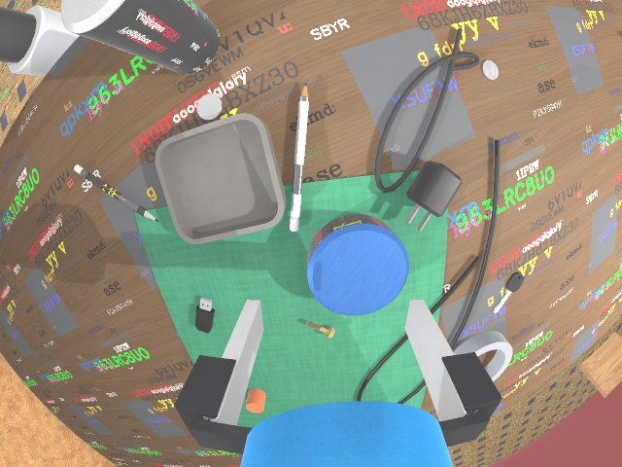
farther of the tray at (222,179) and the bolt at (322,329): bolt
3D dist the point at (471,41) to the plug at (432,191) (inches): 6.2
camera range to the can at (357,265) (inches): 8.3
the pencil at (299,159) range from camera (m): 0.210
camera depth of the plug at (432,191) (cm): 19.3
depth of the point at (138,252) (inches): 9.7
